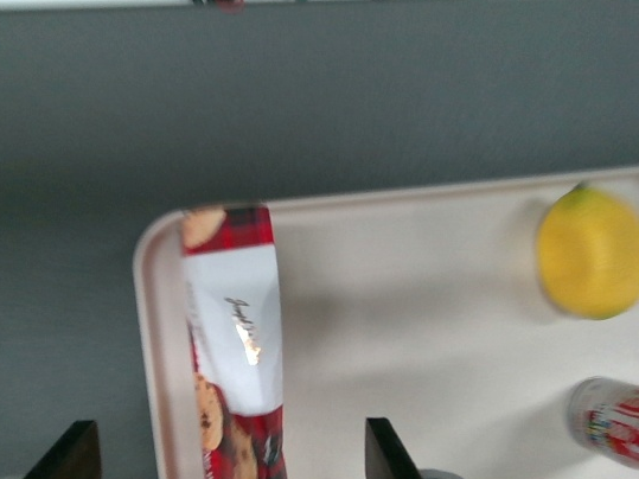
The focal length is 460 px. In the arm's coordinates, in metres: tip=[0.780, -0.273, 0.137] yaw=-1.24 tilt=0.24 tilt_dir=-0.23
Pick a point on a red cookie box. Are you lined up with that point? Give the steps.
Red cookie box: at (236, 375)
Spot straight below the gripper: (223, 394)
Gap right in the picture: about 0.005 m
Gap up in the picture: about 0.010 m
Picture right, in the arm's axes = (cos(yaw), sin(yaw)) = (cos(-1.24), sin(-1.24)) = (0.325, -0.946)
Picture up, in the arm's axes = (-sin(yaw), cos(yaw)) = (0.946, 0.325)
Move = gap right * picture right + gap up * picture up = 0.005 * (0.325, -0.946) + 0.010 * (0.946, 0.325) = (0.011, -0.001) m
Goal = tip + move = (0.780, -0.273) + (0.011, -0.001) = (0.791, -0.274) m
Length of the move = sqrt(0.011^2 + (-0.001)^2) = 0.011 m
Lined up (within 0.02 m)? 0.011 < 0.02, so yes
